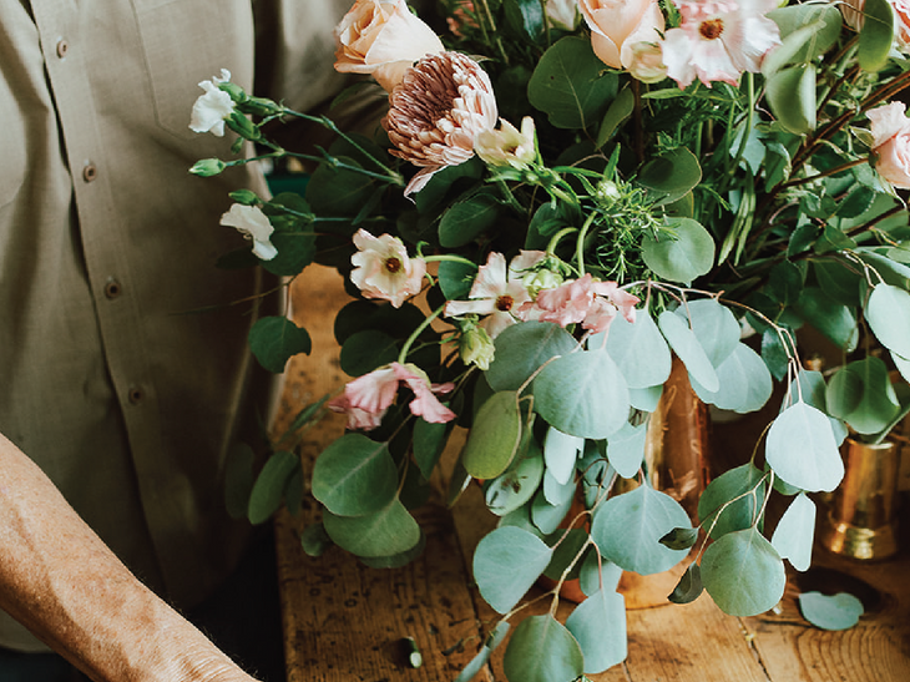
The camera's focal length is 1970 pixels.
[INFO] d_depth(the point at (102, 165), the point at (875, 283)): 0.28 m
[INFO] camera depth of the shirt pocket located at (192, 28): 1.49 m
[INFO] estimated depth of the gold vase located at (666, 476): 1.31 m
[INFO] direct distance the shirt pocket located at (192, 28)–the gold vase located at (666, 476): 0.51 m
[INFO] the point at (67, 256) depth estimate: 1.47 m
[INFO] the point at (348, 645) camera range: 1.31 m
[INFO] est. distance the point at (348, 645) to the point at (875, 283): 0.42 m
